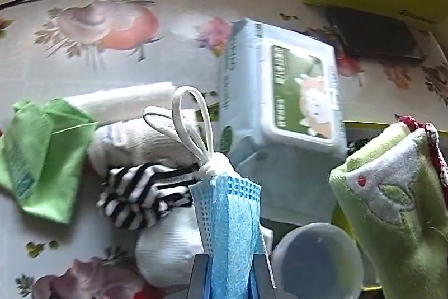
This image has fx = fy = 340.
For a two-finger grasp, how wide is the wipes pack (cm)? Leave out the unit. 9.9
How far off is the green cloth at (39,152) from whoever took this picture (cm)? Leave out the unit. 22.3
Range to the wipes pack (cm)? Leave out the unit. 23.7
